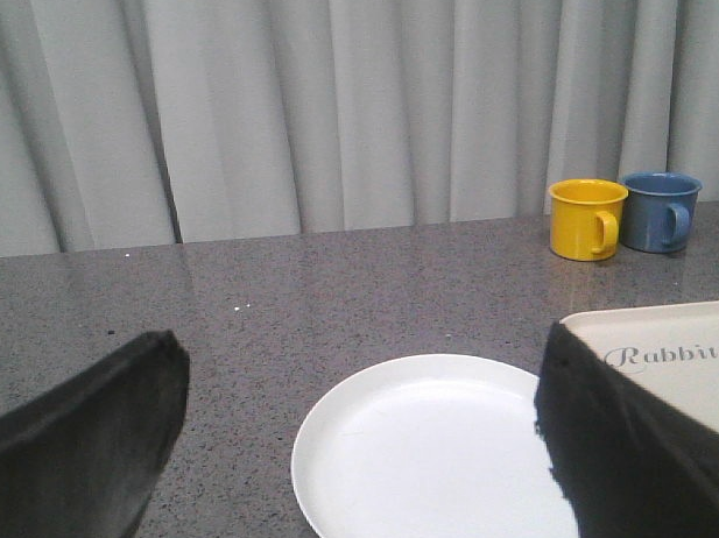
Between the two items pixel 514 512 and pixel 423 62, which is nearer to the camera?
pixel 514 512

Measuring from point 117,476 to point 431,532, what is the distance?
0.888ft

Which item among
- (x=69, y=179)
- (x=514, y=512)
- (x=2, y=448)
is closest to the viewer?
(x=2, y=448)

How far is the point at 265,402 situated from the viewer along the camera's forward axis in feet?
1.423

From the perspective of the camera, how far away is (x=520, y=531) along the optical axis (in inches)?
12.43

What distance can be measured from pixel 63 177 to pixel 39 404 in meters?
0.705

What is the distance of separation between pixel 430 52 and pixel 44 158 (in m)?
0.475

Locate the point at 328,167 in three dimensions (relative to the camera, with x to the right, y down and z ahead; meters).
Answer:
(-0.039, -0.127, 0.705)

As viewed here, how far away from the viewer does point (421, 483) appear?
0.352m

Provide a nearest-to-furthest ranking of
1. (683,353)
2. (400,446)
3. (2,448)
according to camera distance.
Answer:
(2,448), (400,446), (683,353)

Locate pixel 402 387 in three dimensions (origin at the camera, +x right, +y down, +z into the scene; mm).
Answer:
(32, 87, 426)

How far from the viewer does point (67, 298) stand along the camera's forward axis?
61.1 cm

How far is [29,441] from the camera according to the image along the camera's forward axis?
6.9 cm

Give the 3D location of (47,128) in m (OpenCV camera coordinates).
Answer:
(-0.365, -0.164, 0.670)

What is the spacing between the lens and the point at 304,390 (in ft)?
1.457

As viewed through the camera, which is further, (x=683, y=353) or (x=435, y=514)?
(x=683, y=353)

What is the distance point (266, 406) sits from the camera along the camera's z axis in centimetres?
42.8

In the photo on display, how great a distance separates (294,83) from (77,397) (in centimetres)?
63.1

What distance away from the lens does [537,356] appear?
457mm

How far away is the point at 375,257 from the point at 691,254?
332 millimetres

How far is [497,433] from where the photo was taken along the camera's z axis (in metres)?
0.385

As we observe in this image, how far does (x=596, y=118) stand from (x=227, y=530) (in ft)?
1.961

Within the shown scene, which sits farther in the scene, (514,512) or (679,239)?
(679,239)
